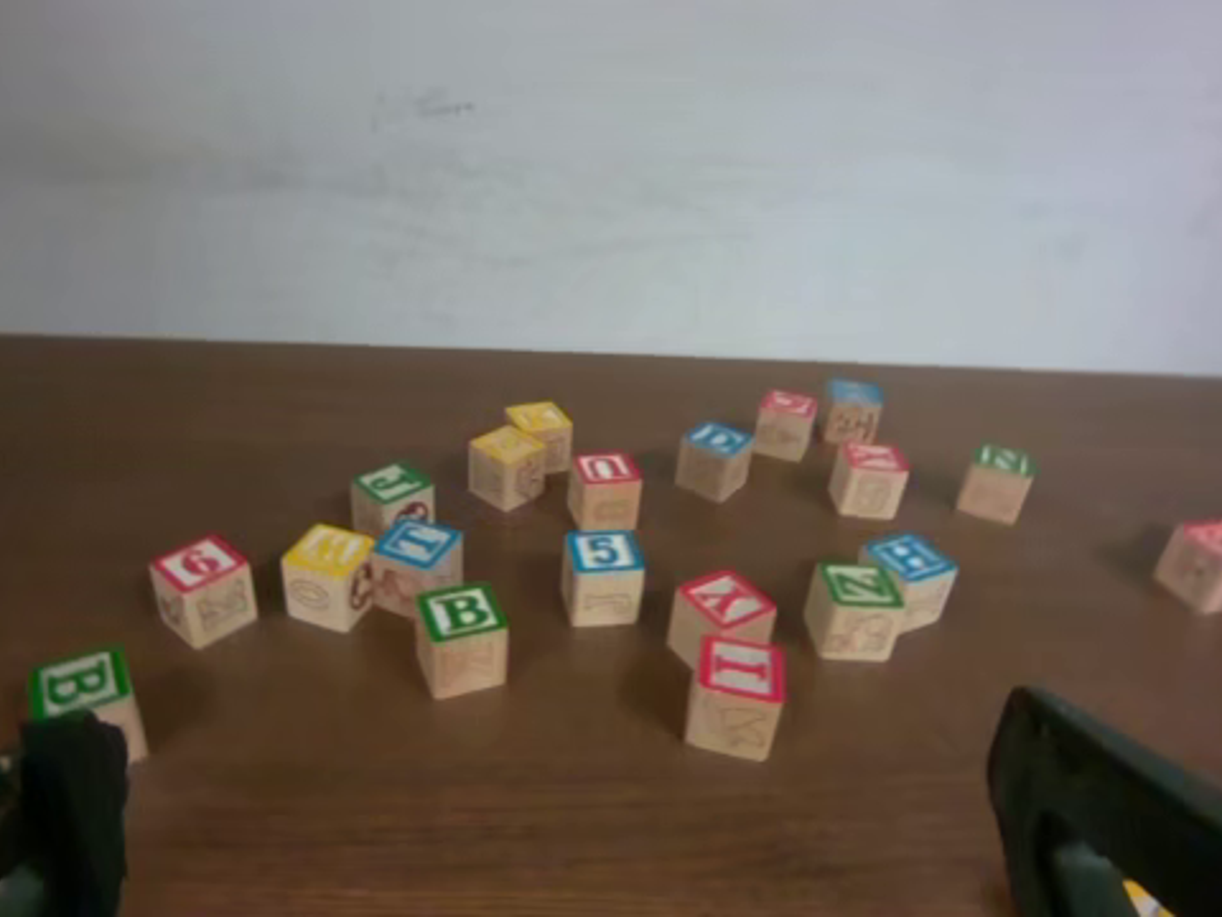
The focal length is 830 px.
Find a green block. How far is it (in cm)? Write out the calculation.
Pixel: (462, 612)
Endpoints: (422, 620), (494, 604)
Size in the image = √((494 - 422)² + (620 - 604)²) = 74 px
Physical size ≈ 2.9 cm
Distance from the camera = focal length × physical size / size in the image = 830 × 2.9 / 74 = 32.5 cm
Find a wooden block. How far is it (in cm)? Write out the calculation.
Pixel: (324, 561)
Endpoints: (327, 526), (327, 627)
Size in the image = 627 - 526 = 101 px
Physical size ≈ 4.4 cm
Distance from the camera = focal length × physical size / size in the image = 830 × 4.4 / 101 = 36.2 cm
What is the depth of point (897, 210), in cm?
58.0
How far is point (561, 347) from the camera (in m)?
0.631
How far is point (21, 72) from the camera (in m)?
0.526
